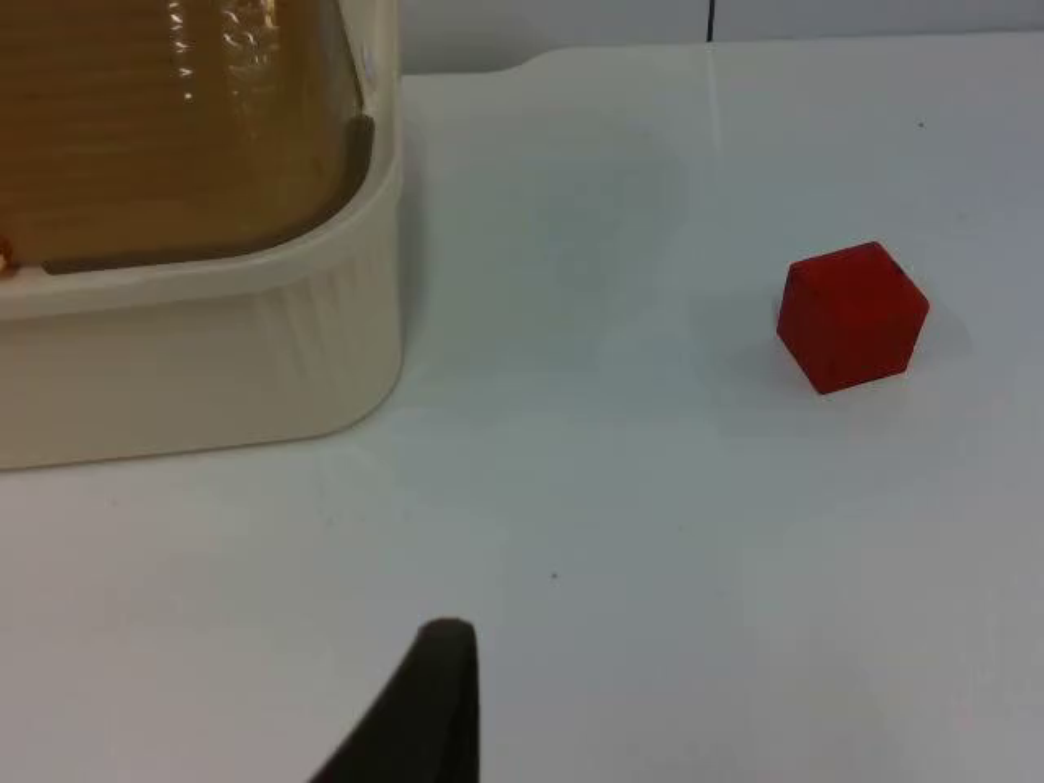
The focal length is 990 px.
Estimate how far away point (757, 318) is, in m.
0.549
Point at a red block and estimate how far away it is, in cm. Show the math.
Pixel: (852, 315)
Opposite edges: (779, 337), (923, 296)
Span in pixels = √((923 - 779)² + (337 - 296)²) = 150 px
Physical span ≈ 7.6 cm
Depth = focal length · physical span / span in pixels = 990 · 7.6 / 150 = 50.2 cm
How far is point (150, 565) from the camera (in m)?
0.463
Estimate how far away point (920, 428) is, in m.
0.493
